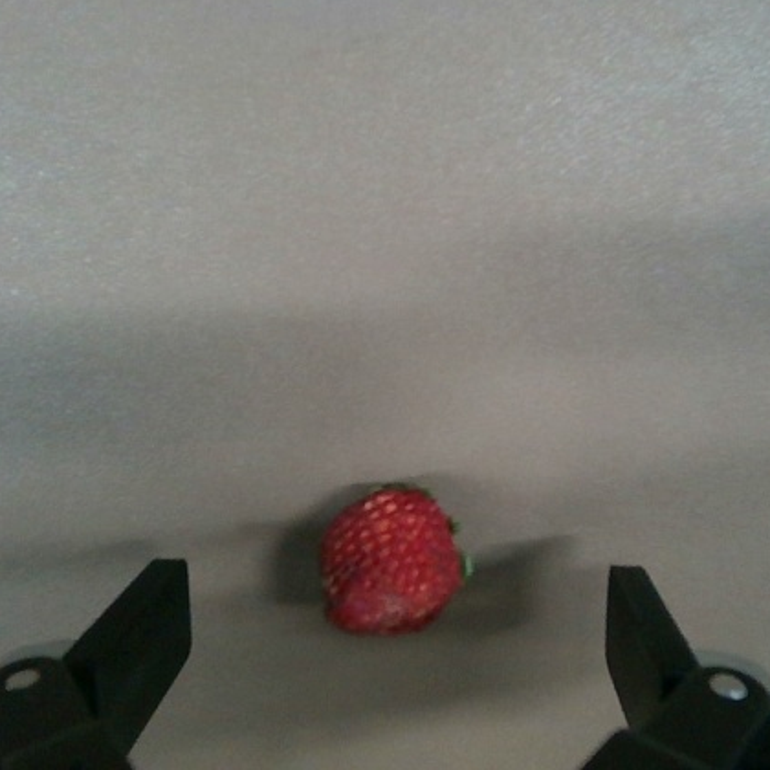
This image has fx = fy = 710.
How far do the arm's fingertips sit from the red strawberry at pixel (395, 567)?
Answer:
0.031 m.
